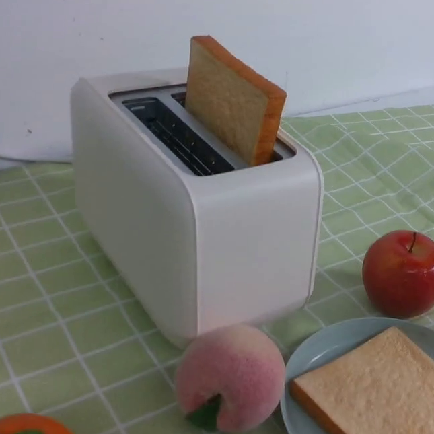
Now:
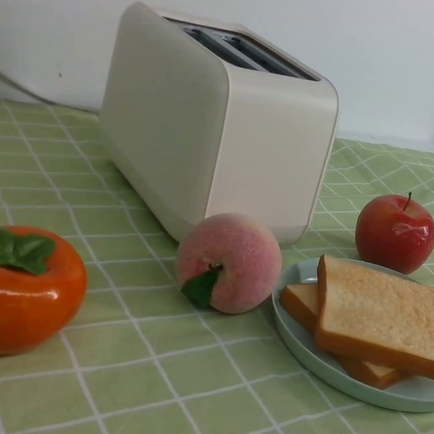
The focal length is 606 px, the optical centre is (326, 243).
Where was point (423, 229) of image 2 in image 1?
[433, 269]
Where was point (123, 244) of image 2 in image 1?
[122, 357]
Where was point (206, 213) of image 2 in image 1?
[198, 329]
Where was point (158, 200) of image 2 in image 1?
[149, 302]
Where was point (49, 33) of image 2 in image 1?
[8, 93]
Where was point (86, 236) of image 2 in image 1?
[83, 358]
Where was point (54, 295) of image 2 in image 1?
out of view
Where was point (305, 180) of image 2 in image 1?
[297, 257]
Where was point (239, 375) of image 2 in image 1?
out of view
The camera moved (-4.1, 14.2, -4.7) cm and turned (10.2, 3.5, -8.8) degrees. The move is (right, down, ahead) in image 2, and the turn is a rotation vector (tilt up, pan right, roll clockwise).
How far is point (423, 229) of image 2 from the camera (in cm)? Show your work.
Same point in image 1: (433, 269)
Lens distortion: small
Without the rotation = (433, 269) rotated by (-10.2, -3.5, 8.8) degrees = (384, 392)
Parallax in y = 392 − 229 = 163 px
Pixels from centre = 392 − 243 = 149 px
Depth = (focal length × move down − pixels from centre × move ahead) / parallax = (606 × 14.2 − 149 × (-4.7)) / 163 = (8605.2 − (-700.3)) / 163 = 9305.5 / 163 = 57.1 cm
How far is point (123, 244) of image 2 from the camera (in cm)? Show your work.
Same point in image 1: (122, 357)
Lens distortion: small
Without the rotation = (122, 357) rotated by (-10.2, -3.5, 8.8) degrees = (44, 439)
Parallax in y = 439 − 244 = 195 px
Pixels from centre = 439 − 243 = 196 px
Depth = (focal length × move down − pixels from centre × move ahead) / parallax = (606 × 14.2 − 196 × (-4.7)) / 195 = (8605.2 − (-921.2)) / 195 = 9526.4 / 195 = 48.9 cm
